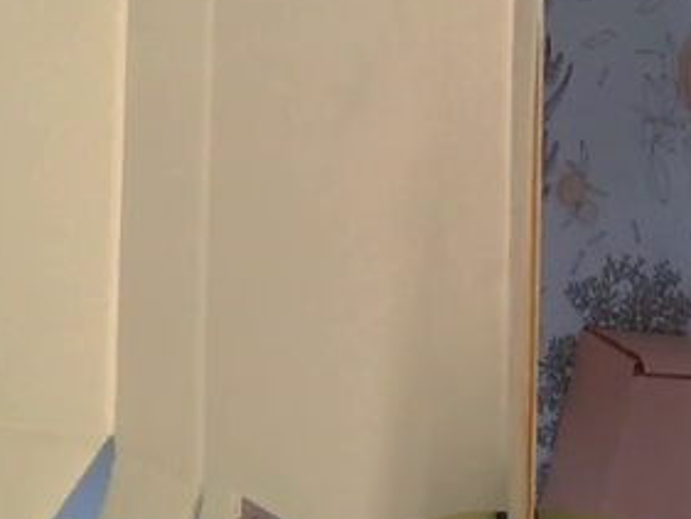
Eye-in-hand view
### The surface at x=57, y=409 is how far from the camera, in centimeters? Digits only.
22.1

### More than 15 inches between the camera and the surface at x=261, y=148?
no

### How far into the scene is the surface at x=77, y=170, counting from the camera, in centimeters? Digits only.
22.0

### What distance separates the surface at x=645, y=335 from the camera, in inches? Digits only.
14.3

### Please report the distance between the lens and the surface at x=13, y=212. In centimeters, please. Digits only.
22.5

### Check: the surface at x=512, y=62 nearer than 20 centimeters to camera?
yes

